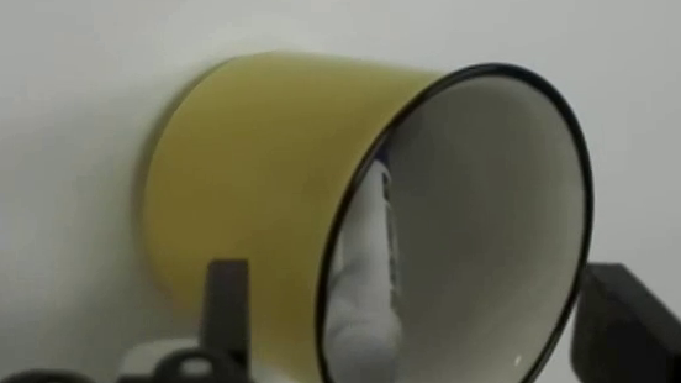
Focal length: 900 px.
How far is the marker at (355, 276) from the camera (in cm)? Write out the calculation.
Actual size ~ 1.3 cm
Edges: (328, 276), (392, 276)
Size in the image = 392 - 328 = 64 px
Distance from the camera = focal length * actual size / size in the image = 900 * 1.3 / 64 = 18.3 cm
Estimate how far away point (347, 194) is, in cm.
18.1
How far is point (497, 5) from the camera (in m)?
0.33
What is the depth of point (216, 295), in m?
0.15
